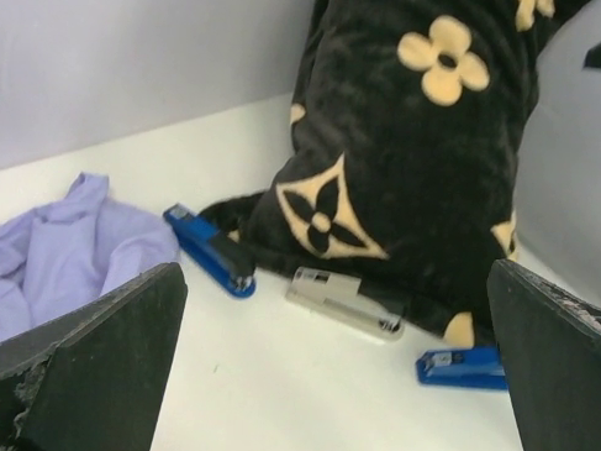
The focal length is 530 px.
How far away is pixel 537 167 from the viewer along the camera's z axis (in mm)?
838

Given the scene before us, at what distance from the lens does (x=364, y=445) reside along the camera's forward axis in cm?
56.5

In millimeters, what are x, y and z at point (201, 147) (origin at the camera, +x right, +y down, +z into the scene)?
(-150, -120, 832)

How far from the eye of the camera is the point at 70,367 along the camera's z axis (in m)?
0.090

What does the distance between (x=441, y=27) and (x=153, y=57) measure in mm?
395

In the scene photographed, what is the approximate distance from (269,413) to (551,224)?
56.8 cm

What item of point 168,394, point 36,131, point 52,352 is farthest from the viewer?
point 36,131

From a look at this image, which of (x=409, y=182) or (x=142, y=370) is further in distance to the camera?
(x=409, y=182)

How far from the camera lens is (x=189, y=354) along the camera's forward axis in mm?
599

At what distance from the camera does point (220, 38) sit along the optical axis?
0.800m

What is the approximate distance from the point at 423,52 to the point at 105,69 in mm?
418

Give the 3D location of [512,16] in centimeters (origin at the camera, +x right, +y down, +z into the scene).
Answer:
(26.0, -25.5, 62.3)

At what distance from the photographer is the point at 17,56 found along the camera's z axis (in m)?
0.640

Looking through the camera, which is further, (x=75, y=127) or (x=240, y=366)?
(x=75, y=127)

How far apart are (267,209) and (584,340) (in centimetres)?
59.9

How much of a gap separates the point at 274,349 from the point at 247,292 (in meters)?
0.080

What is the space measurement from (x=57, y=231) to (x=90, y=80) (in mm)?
223

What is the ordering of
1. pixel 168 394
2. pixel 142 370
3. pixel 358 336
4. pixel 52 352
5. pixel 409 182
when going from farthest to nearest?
pixel 358 336
pixel 409 182
pixel 168 394
pixel 142 370
pixel 52 352

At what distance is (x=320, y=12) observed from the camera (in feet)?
2.568

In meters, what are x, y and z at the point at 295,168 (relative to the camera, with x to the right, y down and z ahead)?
(-0.005, -0.072, 0.675)

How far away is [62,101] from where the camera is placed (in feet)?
2.348

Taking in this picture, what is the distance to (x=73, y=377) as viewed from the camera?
3.58 inches

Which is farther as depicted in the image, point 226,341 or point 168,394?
point 226,341
